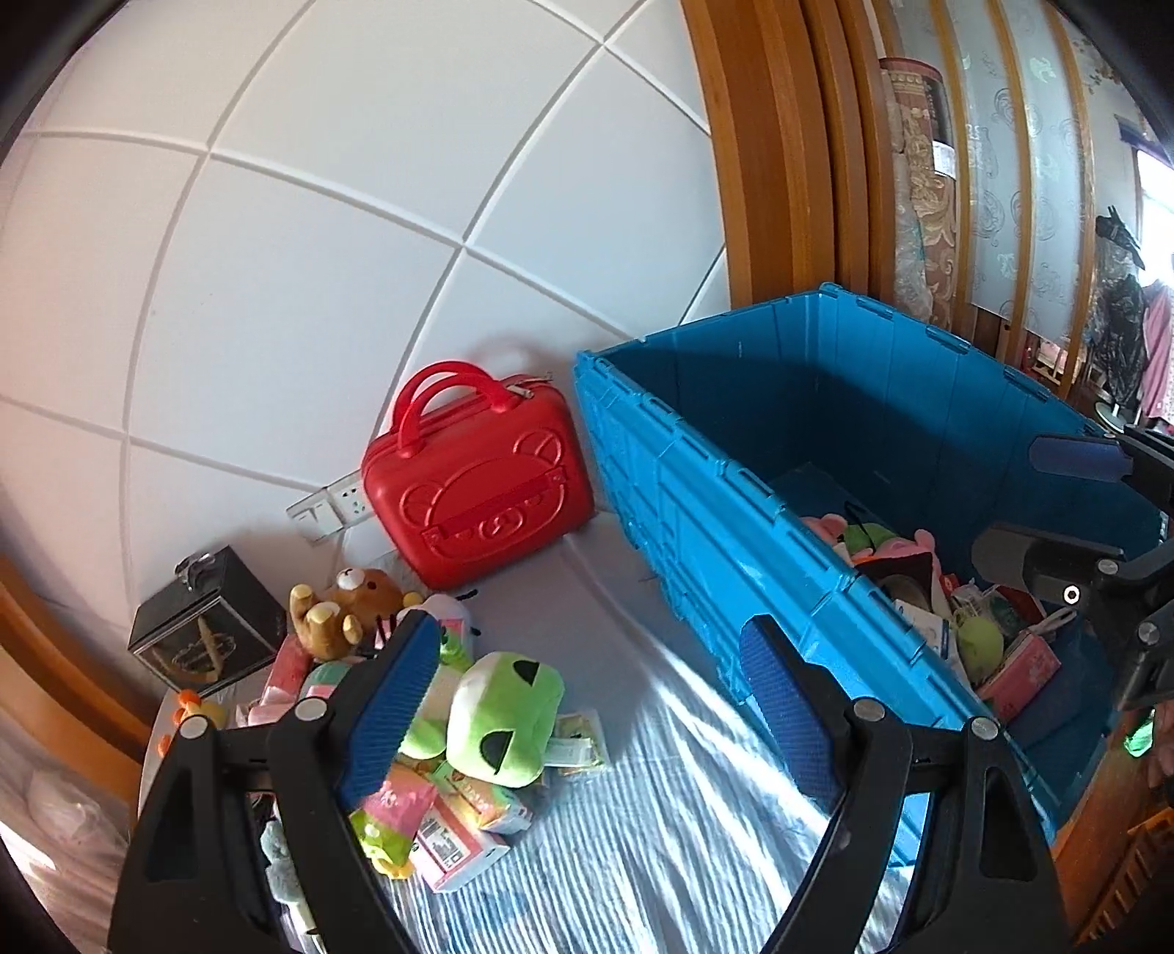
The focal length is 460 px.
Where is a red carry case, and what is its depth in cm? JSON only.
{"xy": [470, 485], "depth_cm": 55.9}
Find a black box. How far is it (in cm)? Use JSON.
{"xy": [213, 624], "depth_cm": 52.4}
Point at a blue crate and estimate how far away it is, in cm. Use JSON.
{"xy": [735, 425], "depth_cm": 61.2}
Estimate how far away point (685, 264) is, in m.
0.645
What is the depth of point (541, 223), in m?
0.542
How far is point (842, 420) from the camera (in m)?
0.589
